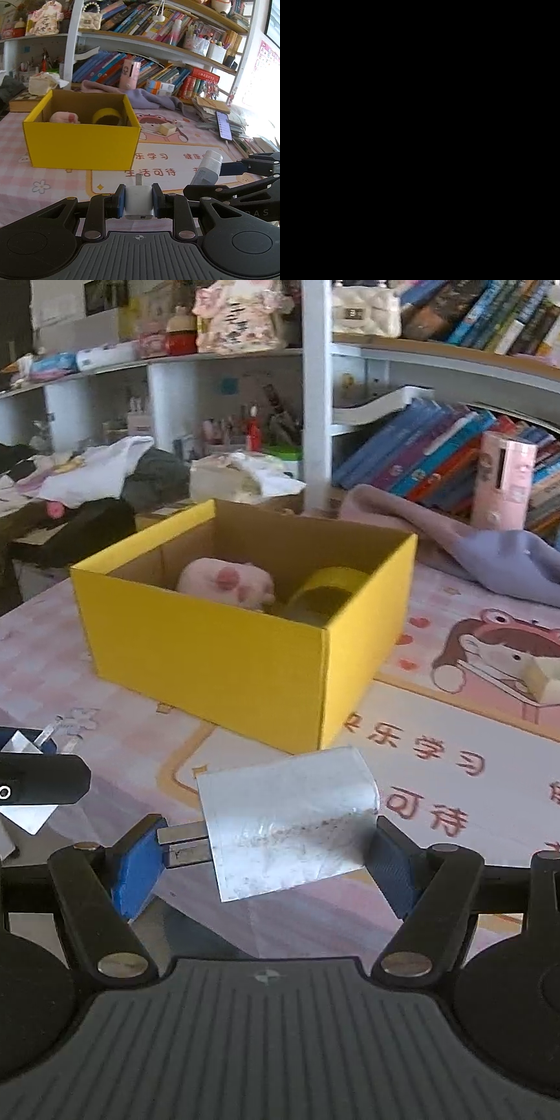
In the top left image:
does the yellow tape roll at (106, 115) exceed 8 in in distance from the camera Yep
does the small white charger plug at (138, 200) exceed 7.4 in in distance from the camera Nope
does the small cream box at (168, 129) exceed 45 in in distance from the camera Nope
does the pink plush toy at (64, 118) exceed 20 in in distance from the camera Nope
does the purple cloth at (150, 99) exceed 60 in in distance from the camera Nope
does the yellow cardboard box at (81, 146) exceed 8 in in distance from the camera Yep
